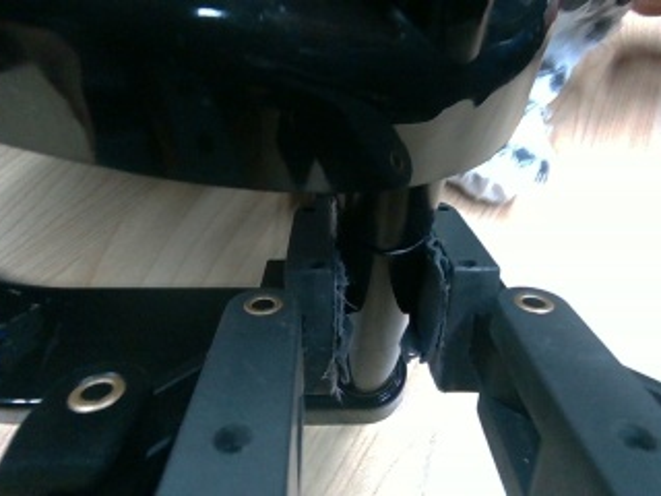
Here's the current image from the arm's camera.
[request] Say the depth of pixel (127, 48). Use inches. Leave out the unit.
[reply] 2.0
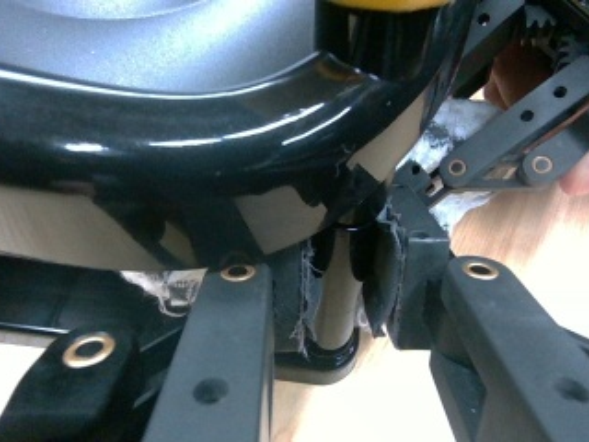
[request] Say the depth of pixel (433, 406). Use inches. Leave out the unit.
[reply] 5.0
